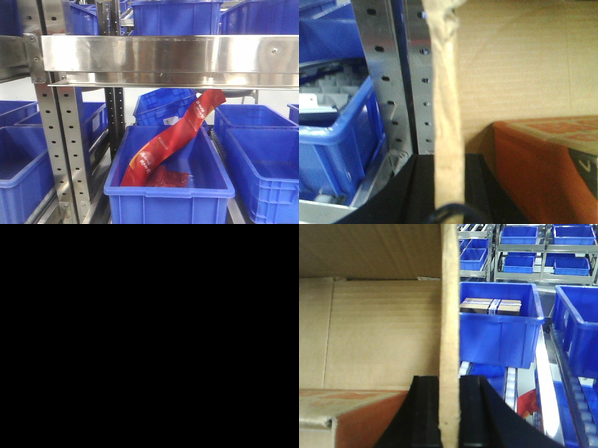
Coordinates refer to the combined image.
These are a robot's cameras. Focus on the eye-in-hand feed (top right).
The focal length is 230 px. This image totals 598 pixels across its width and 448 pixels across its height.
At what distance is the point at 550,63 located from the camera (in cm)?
25.1

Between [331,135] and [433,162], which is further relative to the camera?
[331,135]

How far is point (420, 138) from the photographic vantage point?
1.306 ft

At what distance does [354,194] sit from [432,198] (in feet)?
1.357

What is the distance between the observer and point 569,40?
251 millimetres

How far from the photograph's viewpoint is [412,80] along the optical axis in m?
0.322

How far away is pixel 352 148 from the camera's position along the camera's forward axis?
39.6cm

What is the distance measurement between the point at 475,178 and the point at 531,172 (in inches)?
3.81

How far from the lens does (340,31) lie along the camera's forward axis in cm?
77.7

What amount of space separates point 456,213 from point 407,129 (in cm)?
32.7

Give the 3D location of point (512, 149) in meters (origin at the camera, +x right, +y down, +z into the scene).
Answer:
(0.060, 0.040, 0.196)

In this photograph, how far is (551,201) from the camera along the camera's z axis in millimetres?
141

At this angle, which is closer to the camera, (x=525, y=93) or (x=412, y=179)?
(x=412, y=179)

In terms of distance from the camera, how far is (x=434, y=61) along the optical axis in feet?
0.221

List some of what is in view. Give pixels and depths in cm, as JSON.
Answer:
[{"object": "brown box", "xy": [514, 64], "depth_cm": 24.7}]

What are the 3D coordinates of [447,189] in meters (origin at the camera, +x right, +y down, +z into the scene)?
(0.001, 0.025, 0.066)

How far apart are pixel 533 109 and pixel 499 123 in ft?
0.157

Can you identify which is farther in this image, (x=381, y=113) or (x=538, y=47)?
(x=381, y=113)
